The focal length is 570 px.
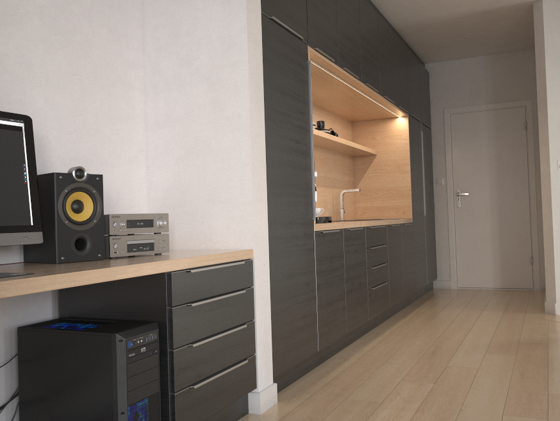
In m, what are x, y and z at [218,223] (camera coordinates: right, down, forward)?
(-0.29, 0.06, 2.71)

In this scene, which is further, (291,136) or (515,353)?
(515,353)

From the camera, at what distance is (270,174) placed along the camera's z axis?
2814 mm

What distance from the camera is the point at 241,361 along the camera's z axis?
2489 millimetres

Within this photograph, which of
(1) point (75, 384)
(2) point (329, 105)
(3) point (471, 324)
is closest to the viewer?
(1) point (75, 384)

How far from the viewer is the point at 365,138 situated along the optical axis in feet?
19.2

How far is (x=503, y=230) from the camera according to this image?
642 cm

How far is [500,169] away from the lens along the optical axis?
644 centimetres

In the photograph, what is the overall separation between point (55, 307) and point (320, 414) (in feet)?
4.05

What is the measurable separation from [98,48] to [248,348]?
1.52 m

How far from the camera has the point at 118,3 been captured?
9.01 feet

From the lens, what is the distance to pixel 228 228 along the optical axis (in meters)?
2.68

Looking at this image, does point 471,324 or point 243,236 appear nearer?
point 243,236

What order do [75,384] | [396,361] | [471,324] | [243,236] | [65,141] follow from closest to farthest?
1. [75,384]
2. [65,141]
3. [243,236]
4. [396,361]
5. [471,324]

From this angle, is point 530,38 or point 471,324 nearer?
point 471,324

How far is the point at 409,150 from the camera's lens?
5.67 meters

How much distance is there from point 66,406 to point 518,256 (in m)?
5.57

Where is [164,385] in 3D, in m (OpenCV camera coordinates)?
(-0.41, 0.63, 2.07)

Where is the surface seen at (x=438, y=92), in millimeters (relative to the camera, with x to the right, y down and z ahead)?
(1899, -1415, 6737)

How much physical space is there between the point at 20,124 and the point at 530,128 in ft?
18.7

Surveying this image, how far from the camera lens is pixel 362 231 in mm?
4138

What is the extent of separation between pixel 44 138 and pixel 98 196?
38 cm

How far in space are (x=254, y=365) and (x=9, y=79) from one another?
1558mm
